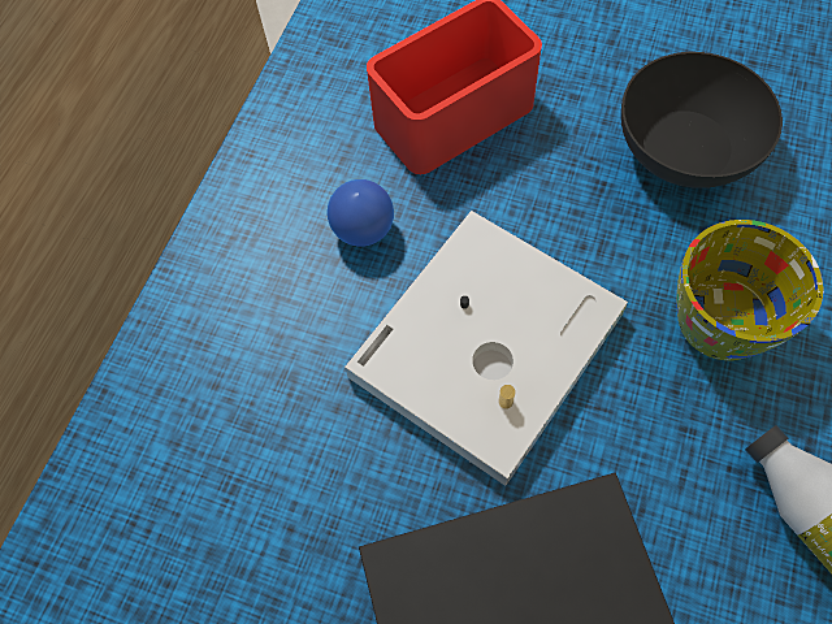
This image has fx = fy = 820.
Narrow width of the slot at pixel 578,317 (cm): 1.0
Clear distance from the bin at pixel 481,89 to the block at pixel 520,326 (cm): 7.0
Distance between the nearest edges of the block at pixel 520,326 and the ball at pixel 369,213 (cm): 4.8
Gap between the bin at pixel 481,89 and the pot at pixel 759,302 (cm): 21.9
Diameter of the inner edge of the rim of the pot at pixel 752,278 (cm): 9.7
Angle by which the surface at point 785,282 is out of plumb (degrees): 12
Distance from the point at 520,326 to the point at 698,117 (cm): 29.2
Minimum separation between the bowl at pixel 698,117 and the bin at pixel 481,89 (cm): 8.1
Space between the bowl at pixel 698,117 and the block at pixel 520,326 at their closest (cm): 11.8
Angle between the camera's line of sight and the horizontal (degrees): 64
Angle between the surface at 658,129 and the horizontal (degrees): 0
